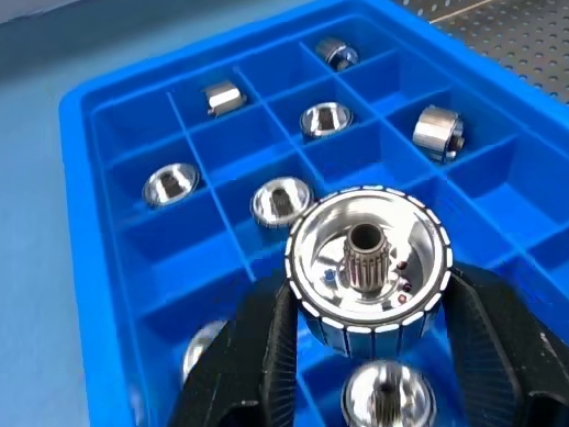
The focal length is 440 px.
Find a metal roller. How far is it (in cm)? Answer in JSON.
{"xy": [368, 271], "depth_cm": 9.5}
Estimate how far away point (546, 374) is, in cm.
6.4
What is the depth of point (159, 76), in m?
0.278
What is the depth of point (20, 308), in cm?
23.4
